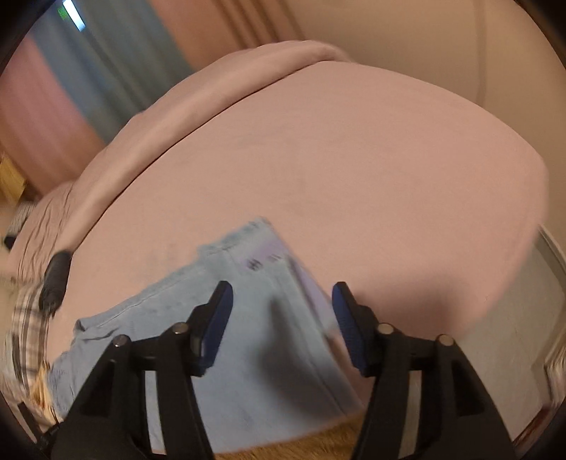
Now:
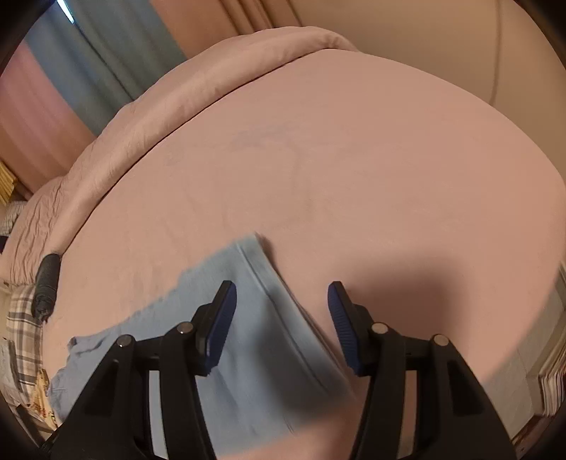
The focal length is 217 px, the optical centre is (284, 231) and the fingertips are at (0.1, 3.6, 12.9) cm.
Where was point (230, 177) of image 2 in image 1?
[235, 175]
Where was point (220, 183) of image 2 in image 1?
[227, 180]
